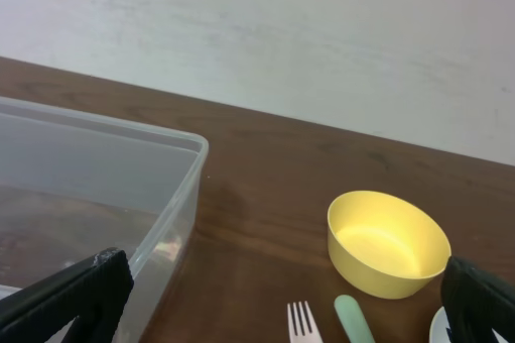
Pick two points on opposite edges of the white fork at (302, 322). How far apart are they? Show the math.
Physical size ≈ 2.1 cm
Endpoints: (289, 325), (313, 321)
Size in pixels = √((313 - 289)² + (325 - 321)²) = 24 px
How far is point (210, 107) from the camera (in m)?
0.603
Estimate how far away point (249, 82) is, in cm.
58.9
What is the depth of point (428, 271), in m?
0.316
